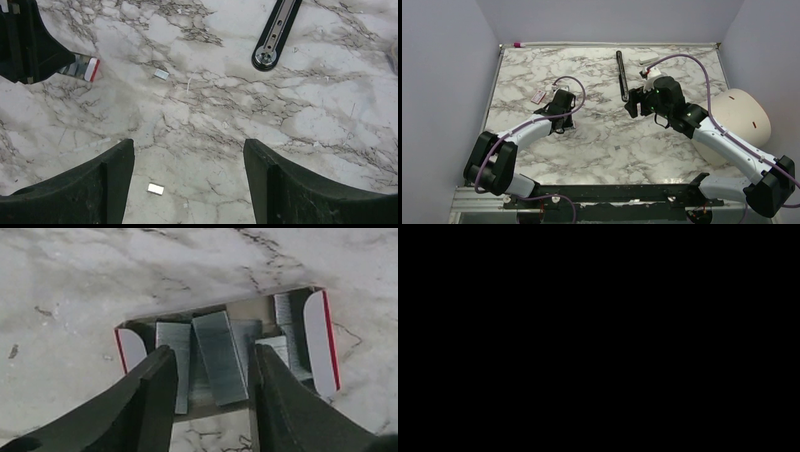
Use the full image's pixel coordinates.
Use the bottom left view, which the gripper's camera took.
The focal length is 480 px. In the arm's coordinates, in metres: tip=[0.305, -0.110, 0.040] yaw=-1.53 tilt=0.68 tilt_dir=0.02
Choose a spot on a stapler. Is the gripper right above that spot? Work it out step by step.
Stapler: pixel (320, 345)
Where the gripper would land: (212, 335)
Offset right in the image ≈ 0.037 m
Offset up in the image ≈ -0.005 m
Image right, in the arm's axes = (cos(yaw), sin(yaw)) = (cos(-1.53), sin(-1.53)) = (0.041, -0.999)
Image up, in the arm's axes = (-sin(yaw), cos(yaw)) = (0.999, 0.041)
Move = offset right × image right + offset up × image up = 0.037 × (0.041, -0.999) + (-0.005) × (0.999, 0.041) = (-0.003, -0.037) m
New position = tip + move = (0.305, -0.110) + (-0.003, -0.037) = (0.302, -0.147) m
Distance to move = √((-0.003)² + (-0.037)²) = 0.037 m
Lined up (within 0.02 m)? 0.037 ≥ 0.02, so no
